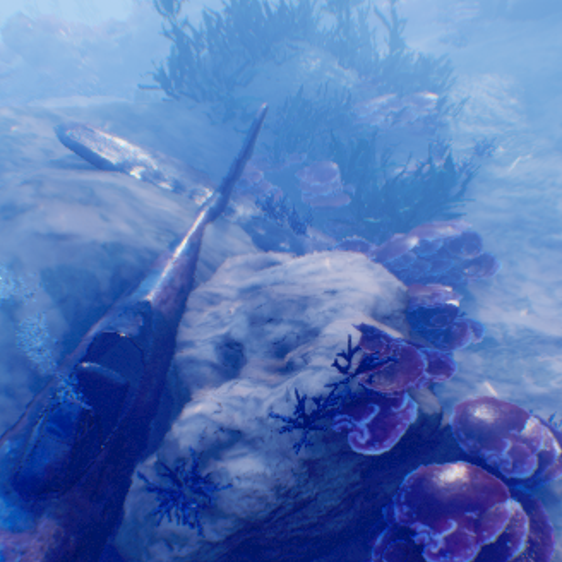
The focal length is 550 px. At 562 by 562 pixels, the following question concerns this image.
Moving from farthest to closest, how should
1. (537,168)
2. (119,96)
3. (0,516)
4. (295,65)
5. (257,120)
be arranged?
1. (119,96)
2. (295,65)
3. (537,168)
4. (257,120)
5. (0,516)

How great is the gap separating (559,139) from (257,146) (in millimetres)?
6979

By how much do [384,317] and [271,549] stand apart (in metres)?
2.83

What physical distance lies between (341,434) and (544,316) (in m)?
5.74

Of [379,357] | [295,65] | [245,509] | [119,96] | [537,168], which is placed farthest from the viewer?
[119,96]

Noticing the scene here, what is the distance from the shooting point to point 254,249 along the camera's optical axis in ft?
28.5

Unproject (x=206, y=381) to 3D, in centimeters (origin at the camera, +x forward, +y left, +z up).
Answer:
(622, 84, -117)

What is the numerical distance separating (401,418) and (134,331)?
2.92 meters

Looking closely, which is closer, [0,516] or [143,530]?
[0,516]

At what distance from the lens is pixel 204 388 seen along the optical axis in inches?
242

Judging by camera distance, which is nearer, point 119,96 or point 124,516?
point 124,516

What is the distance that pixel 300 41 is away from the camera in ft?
49.6

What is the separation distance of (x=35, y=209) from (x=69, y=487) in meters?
3.88

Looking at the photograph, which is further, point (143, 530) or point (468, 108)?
point (468, 108)

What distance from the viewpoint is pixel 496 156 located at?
42.6 ft

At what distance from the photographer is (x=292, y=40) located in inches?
590

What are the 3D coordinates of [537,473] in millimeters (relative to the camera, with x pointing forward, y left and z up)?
(5476, -2725, -2055)

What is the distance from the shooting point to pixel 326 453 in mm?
5138

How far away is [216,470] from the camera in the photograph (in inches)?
202

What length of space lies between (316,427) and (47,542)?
2.41 meters

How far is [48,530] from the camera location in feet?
14.3

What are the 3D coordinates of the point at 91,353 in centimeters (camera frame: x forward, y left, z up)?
(612, 208, -84)

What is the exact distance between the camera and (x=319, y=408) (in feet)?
15.6
